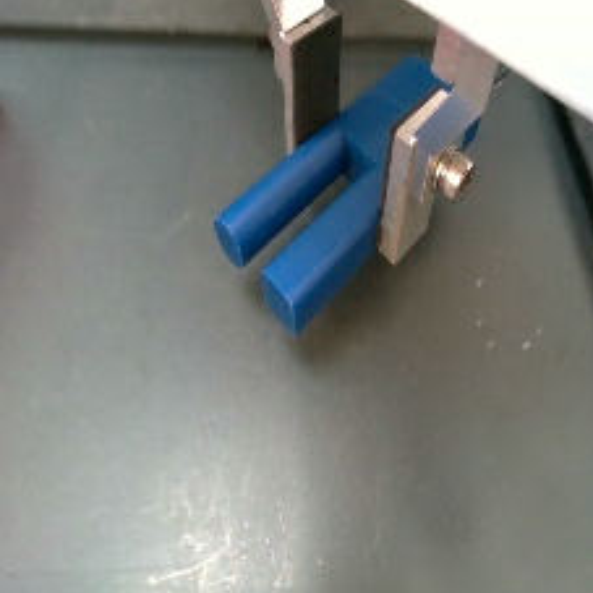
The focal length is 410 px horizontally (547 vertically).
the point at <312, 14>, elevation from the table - 2.2 inches.
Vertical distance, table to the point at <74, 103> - 0.0 inches.
